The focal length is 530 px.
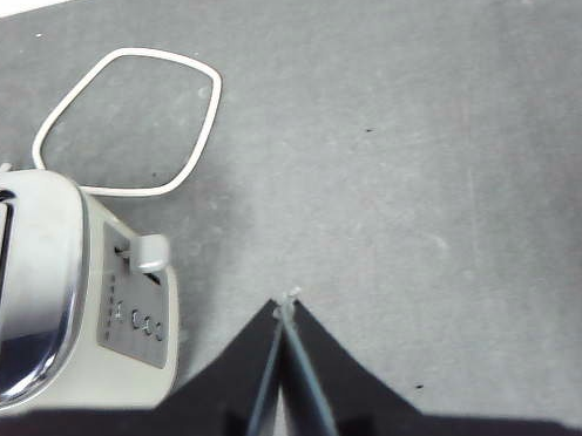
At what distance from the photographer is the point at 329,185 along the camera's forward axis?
1.665 ft

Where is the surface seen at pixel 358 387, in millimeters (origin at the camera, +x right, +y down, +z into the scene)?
(11, 28, 88)

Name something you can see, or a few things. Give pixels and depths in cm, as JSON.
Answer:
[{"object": "button", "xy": [150, 253], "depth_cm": 35.3}]

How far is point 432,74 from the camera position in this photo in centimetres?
53.6

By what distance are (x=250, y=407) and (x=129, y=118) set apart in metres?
0.55

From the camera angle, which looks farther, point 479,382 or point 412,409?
point 479,382

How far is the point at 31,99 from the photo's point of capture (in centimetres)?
62.3

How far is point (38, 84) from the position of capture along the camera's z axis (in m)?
0.63

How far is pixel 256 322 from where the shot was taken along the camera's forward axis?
0.365 ft

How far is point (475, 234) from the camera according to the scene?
46.2cm

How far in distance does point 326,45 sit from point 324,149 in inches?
5.24

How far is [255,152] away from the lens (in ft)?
1.76

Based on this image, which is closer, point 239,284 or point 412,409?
point 412,409

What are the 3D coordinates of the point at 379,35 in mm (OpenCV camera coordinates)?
(96, -197, 569)

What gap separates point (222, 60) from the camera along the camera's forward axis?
596 millimetres

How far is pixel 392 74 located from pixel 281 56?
4.94 inches

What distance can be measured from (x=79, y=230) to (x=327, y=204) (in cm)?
24.0

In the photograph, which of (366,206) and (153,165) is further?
(153,165)
